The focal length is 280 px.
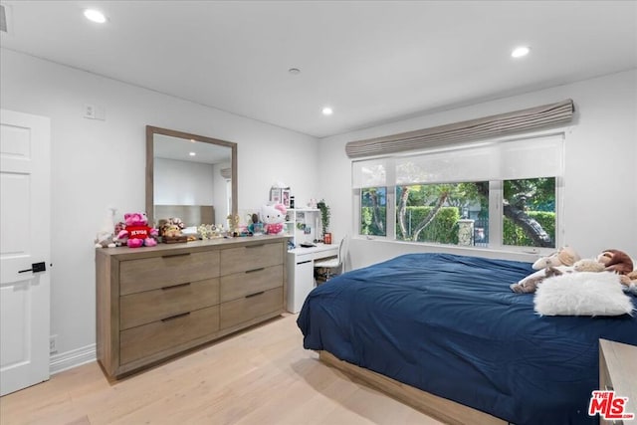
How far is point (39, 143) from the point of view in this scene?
2.16 m

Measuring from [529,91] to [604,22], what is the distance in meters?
1.09

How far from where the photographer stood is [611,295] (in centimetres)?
135

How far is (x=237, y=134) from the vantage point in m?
3.61

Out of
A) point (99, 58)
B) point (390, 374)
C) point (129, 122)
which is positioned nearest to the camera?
point (390, 374)

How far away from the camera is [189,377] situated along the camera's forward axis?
2225 mm

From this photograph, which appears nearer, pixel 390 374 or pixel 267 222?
pixel 390 374

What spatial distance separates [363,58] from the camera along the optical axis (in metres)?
2.25

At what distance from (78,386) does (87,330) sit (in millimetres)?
500

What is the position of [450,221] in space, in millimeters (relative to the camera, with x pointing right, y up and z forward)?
(1682, -114, 3586)

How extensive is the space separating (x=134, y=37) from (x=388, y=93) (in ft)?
7.33

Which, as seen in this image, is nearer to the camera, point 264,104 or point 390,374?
point 390,374

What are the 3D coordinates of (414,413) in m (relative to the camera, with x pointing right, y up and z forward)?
(0.62, -1.30, 1.81)

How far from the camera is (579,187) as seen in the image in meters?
2.67

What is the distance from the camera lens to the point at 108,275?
2119mm

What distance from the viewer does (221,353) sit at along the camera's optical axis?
2.59m

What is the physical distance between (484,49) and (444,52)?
0.93 feet

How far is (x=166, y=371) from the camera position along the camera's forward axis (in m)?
2.31

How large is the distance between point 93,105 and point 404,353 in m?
3.23

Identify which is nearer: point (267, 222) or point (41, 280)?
point (41, 280)

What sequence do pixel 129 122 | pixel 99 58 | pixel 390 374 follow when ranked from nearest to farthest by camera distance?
1. pixel 390 374
2. pixel 99 58
3. pixel 129 122

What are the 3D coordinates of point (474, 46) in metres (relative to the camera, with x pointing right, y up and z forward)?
(1.15, 1.22, 2.07)

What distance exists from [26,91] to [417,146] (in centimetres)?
381
